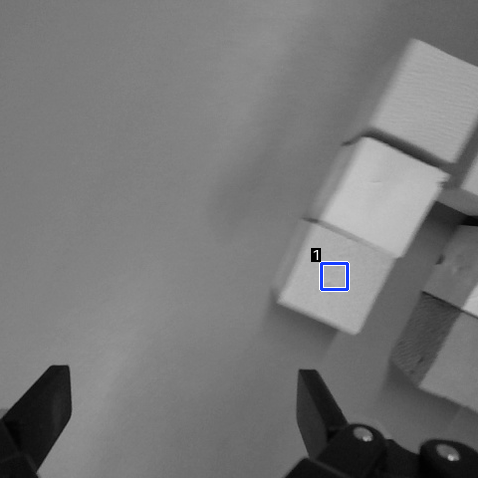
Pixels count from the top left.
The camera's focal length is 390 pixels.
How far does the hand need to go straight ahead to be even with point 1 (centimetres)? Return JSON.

{"result_cm": 10.0}

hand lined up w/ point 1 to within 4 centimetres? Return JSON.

{"result": false}

